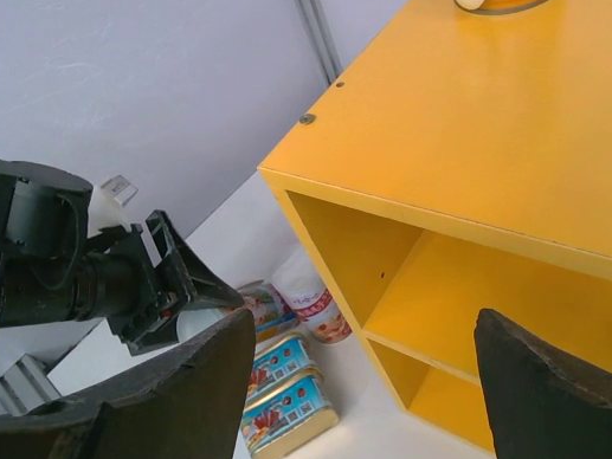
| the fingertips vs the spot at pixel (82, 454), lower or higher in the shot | higher |
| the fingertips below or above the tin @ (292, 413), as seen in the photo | above |
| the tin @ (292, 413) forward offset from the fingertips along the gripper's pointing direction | 0.095 m |
